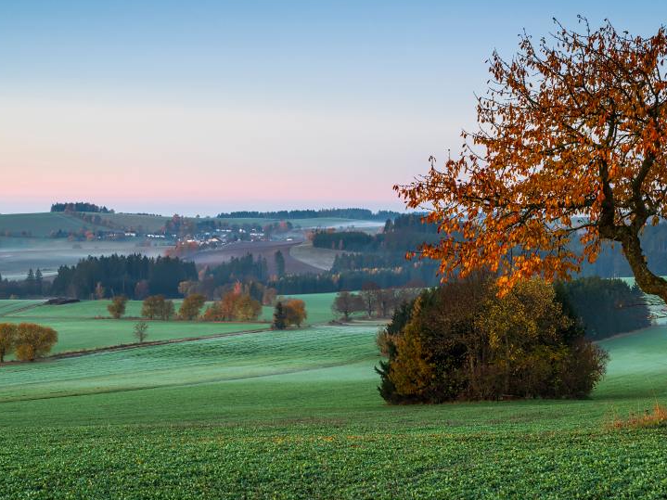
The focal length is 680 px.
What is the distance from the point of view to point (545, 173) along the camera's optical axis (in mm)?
17049

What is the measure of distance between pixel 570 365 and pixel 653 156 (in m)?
28.9

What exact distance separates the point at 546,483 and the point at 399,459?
133 inches

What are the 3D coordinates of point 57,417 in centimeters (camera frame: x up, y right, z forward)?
(-839, -1371, 3476)

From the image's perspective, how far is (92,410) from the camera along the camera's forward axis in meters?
39.7

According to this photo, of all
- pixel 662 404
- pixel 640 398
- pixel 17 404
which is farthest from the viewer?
pixel 17 404

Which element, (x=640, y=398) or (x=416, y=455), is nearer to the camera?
(x=416, y=455)

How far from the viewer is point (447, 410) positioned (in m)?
35.4

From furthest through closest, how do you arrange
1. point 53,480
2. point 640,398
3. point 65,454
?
point 640,398
point 65,454
point 53,480

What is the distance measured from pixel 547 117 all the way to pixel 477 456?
30.4ft

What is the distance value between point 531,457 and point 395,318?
192ft

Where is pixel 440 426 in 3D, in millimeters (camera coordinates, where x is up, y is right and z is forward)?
(-5969, 3619, 22735)

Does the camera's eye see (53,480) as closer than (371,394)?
Yes

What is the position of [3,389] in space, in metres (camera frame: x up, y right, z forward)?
(-11.95, -28.25, 60.06)

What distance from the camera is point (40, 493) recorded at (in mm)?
11600

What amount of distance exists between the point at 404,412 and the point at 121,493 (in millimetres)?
25008

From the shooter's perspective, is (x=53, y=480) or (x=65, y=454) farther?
(x=65, y=454)

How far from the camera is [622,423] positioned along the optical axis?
52.9 ft

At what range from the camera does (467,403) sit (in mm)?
40798

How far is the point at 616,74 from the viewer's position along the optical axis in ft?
56.1

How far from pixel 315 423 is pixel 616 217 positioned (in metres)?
14.3

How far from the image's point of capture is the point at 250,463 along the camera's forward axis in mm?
13457

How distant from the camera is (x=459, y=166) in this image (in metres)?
17.6
